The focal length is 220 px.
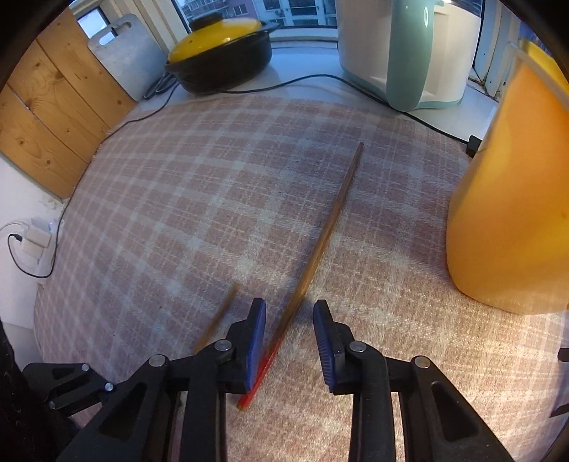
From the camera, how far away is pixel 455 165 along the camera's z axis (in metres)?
0.143

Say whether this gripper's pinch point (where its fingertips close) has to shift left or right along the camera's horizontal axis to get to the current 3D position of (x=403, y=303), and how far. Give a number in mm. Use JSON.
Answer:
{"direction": "right", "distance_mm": 73}

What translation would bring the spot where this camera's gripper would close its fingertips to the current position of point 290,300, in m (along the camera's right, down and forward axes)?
(0.002, -0.003, 0.007)

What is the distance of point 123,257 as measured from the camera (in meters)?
0.177

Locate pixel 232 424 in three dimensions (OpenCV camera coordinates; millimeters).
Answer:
(-37, 124, 113)

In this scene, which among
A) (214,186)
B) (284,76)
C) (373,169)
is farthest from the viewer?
(284,76)

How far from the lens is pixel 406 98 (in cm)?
13.6

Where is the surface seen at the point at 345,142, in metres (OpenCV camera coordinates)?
(0.051, -0.090, 0.169)

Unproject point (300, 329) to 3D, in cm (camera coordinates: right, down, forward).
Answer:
(0.9, 5.1, 12.9)

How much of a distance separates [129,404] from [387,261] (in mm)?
151

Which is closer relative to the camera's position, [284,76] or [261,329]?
[261,329]

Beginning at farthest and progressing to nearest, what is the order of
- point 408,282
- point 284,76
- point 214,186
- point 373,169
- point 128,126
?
1. point 128,126
2. point 284,76
3. point 214,186
4. point 373,169
5. point 408,282

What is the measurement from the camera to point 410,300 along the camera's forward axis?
0.121m

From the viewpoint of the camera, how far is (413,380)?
0.056 meters

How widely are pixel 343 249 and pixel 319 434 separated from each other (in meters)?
0.126

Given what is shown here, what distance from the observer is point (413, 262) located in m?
0.128

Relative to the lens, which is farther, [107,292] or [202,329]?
[107,292]

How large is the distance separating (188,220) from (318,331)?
13.8 cm

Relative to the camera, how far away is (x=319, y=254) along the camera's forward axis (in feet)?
0.466

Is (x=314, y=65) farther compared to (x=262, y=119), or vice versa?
(x=314, y=65)

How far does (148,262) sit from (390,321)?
7.71 inches

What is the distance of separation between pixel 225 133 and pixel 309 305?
0.615ft

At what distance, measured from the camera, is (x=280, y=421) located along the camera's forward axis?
0.110 meters

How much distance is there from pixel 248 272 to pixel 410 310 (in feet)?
0.364

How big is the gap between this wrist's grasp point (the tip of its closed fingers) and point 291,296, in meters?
0.009

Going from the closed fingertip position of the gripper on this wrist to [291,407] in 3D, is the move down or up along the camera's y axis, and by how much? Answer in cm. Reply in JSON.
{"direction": "down", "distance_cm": 6.5}

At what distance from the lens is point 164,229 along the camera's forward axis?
17.5 cm
